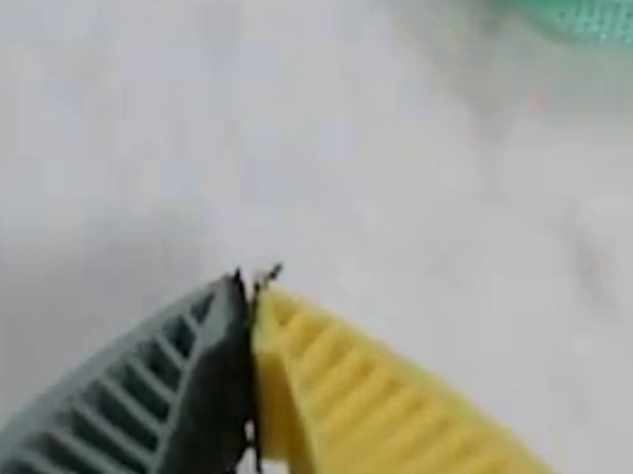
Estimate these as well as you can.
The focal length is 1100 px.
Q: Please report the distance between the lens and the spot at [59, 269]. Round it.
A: The spot at [59, 269] has a depth from the camera of 0.18m.
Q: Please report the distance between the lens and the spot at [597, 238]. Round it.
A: The spot at [597, 238] has a depth from the camera of 0.18m.
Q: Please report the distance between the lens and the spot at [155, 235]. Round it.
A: The spot at [155, 235] has a depth from the camera of 0.18m.
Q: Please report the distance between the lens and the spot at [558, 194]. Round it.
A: The spot at [558, 194] has a depth from the camera of 0.18m.
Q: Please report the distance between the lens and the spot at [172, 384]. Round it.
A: The spot at [172, 384] has a depth from the camera of 0.12m.
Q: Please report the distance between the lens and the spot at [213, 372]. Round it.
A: The spot at [213, 372] has a depth from the camera of 0.12m.
